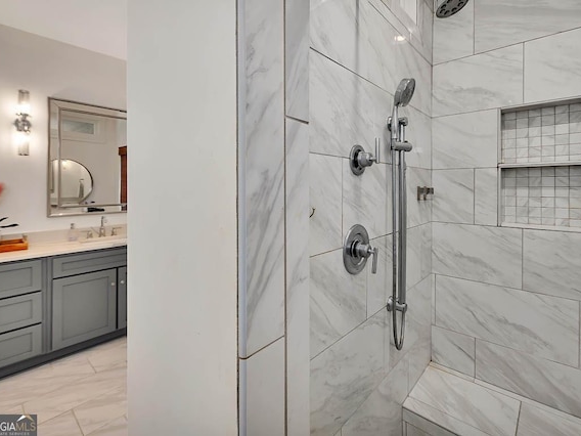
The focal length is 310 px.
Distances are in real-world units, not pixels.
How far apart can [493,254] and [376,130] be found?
3.35 ft

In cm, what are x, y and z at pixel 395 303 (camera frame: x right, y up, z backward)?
(44, -36, -129)

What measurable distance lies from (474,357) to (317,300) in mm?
1340

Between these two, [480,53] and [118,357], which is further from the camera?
[118,357]

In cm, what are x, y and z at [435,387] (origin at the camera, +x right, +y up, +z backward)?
(78, -91, -165)

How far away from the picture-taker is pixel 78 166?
2891 mm

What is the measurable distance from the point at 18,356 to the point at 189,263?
8.20ft

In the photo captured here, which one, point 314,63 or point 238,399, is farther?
point 314,63

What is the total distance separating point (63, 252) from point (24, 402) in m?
1.00

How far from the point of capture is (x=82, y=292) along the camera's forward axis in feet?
8.44

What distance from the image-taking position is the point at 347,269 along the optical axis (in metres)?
1.08

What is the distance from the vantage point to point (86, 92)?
9.72 feet

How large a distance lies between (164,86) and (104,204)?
2.83 m

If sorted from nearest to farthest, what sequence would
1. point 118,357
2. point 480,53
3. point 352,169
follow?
point 352,169 → point 480,53 → point 118,357

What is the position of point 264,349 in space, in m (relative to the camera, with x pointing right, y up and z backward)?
(-0.05, -0.27, -0.63)

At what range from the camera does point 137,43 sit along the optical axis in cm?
78

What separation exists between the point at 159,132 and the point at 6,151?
2.68m

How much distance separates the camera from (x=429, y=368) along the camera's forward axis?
182 cm

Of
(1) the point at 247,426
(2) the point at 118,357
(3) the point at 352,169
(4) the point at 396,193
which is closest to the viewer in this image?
(1) the point at 247,426

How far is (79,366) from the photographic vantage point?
7.93 feet

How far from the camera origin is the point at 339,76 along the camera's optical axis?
1020 mm

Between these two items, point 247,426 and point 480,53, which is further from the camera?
point 480,53

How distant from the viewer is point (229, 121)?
1.95 feet
